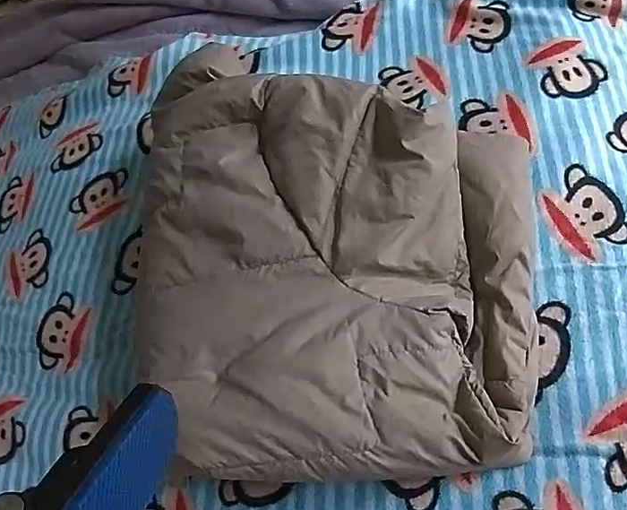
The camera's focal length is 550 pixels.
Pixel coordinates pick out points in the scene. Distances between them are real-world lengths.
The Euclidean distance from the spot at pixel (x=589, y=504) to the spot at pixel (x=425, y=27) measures 0.415 m.
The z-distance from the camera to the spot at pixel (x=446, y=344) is 0.297 m.
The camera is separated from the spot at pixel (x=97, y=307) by 0.419 m.
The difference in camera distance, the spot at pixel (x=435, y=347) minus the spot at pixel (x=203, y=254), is -0.061 m.
